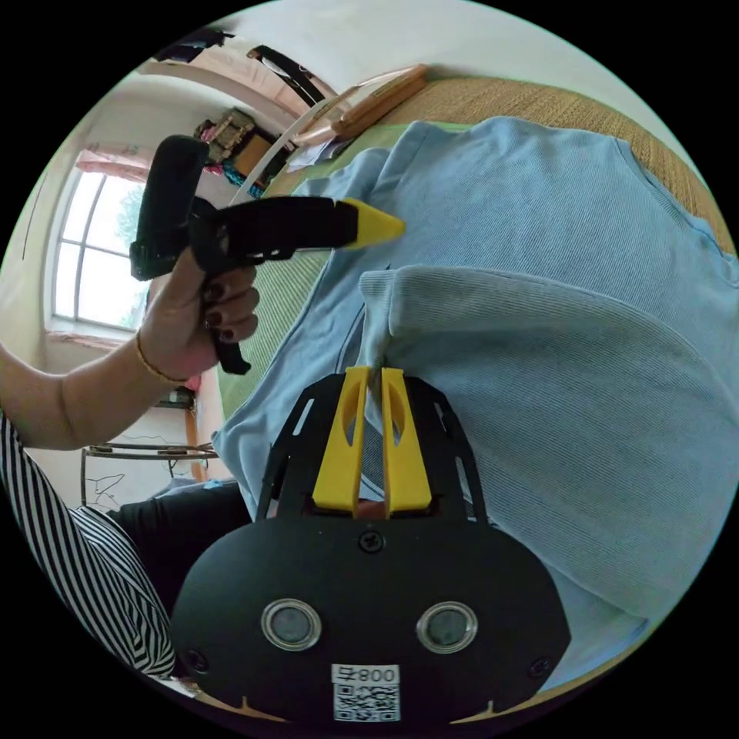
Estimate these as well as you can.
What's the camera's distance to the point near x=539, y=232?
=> I'd say 10.8 centimetres.
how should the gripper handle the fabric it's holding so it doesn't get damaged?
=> pinch the edge gently, don't yank it
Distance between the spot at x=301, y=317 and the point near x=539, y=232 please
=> Estimated: 24.9 centimetres.
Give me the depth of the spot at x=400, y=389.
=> I'd estimate 10.1 centimetres.
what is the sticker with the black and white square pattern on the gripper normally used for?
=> scanning to identify the gripper
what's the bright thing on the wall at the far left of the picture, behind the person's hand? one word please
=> window
